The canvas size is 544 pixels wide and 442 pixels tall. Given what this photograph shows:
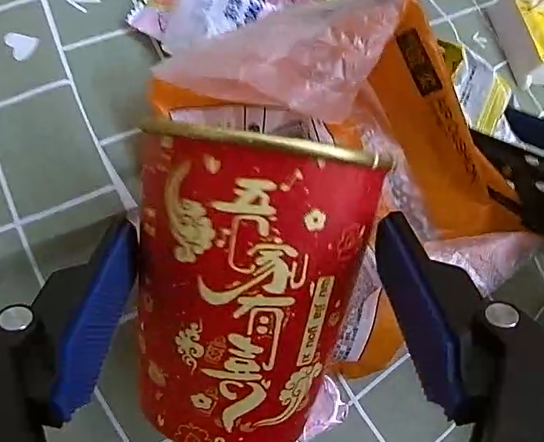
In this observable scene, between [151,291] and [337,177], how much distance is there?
0.175 ft

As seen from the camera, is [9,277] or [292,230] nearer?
[292,230]

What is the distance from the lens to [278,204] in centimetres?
9.7

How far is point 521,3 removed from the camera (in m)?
0.286

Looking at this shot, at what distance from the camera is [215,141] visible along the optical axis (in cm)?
9.4

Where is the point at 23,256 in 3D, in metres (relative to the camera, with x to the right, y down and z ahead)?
(-0.087, 0.016, 0.152)

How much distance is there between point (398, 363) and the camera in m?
0.204

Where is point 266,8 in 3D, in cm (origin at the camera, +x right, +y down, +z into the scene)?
(-0.2, -9.8, 20.2)

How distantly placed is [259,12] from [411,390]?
7.40 inches

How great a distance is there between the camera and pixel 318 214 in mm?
100

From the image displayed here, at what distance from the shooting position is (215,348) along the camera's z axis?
4.26 inches

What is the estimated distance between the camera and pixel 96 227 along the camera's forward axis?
16.5 centimetres

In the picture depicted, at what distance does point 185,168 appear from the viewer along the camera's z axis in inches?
3.86

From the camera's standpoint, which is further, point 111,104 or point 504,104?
point 504,104

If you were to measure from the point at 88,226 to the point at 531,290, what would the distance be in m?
0.241

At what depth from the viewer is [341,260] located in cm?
10.9

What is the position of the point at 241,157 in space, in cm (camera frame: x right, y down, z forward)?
(-0.6, -1.3, 9.4)

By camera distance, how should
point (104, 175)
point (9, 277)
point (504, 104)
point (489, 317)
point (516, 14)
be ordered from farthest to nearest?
point (516, 14)
point (504, 104)
point (104, 175)
point (9, 277)
point (489, 317)

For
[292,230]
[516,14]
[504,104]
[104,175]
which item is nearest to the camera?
[292,230]

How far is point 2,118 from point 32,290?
66 millimetres

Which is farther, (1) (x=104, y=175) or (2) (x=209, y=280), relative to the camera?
(1) (x=104, y=175)

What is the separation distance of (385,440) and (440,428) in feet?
0.107

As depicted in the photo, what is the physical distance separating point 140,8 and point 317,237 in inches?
5.98
